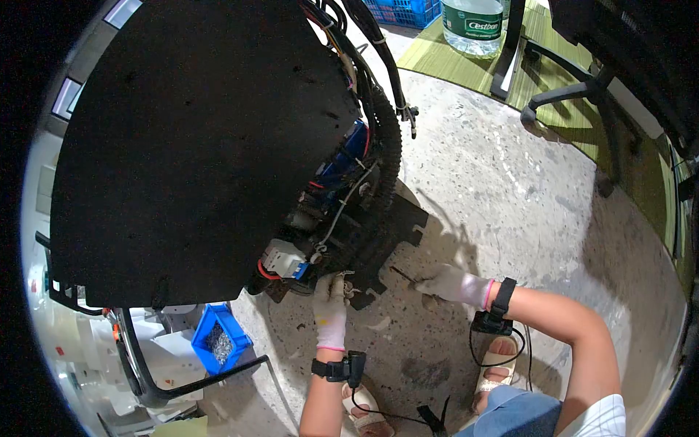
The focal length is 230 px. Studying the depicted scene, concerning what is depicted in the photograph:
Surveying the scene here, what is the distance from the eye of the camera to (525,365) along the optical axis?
370mm

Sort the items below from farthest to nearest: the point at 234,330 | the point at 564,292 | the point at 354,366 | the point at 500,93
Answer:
1. the point at 234,330
2. the point at 500,93
3. the point at 564,292
4. the point at 354,366

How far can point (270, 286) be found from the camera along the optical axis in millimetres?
423

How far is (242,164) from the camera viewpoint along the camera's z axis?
0.356m

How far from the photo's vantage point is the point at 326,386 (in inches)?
11.22

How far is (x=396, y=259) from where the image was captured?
0.551 metres

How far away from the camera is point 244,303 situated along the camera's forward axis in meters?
0.687

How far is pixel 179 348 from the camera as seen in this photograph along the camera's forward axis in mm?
611

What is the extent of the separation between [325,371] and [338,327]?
0.266 ft

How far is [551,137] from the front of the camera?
1.487ft

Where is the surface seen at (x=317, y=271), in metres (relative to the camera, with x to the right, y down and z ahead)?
(-0.067, 0.107, 0.451)

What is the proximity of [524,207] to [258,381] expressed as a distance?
1025 millimetres

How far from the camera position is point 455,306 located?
47.5 centimetres

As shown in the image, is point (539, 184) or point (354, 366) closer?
point (354, 366)

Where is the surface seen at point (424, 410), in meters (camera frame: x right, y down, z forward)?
(0.169, 0.452, 0.366)

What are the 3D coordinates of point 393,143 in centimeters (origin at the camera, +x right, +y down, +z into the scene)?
(7.9, -13.8, 38.9)

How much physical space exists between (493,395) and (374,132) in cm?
50.0

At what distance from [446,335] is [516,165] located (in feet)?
1.618

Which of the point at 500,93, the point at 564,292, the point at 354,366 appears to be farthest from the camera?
the point at 500,93

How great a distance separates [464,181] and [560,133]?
415 millimetres

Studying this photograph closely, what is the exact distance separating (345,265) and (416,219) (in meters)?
0.173

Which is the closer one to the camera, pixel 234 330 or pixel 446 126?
pixel 446 126

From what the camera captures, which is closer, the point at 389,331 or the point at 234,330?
the point at 389,331
